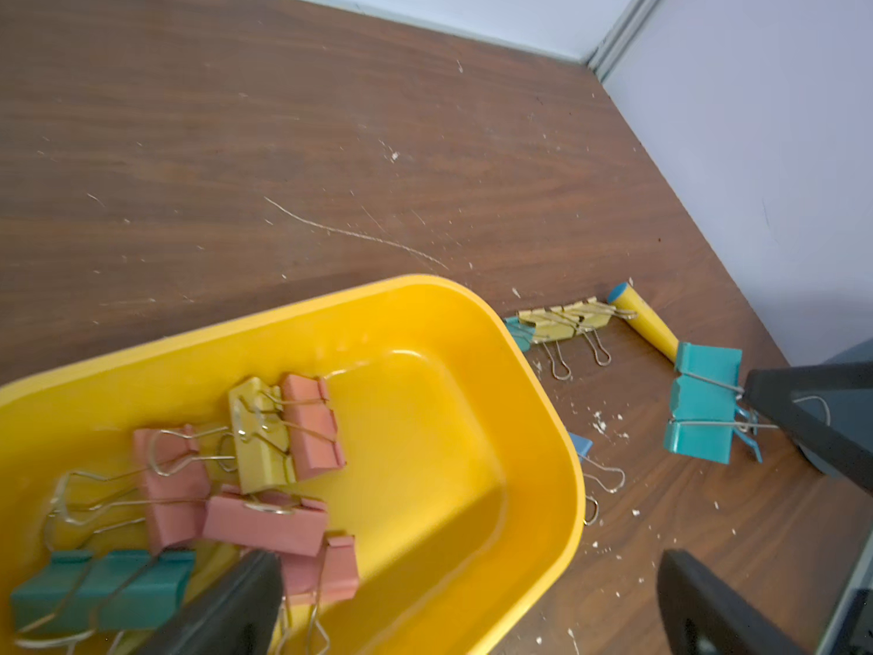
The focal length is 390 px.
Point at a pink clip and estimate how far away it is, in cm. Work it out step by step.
Location: (282, 525)
Edges: (207, 508), (324, 531)
Apparent size = √((324 - 207)² + (531 - 508)²) = 119 px
Physical size ≈ 5.1 cm
Depth = focal length × physical size / apparent size = 390 × 5.1 / 119 = 16.7 cm
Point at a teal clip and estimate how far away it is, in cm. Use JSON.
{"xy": [75, 583], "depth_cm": 15.1}
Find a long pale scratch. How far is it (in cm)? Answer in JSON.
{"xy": [285, 211], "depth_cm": 28.5}
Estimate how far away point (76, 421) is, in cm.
15.3
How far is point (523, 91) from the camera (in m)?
0.515
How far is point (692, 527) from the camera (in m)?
0.326
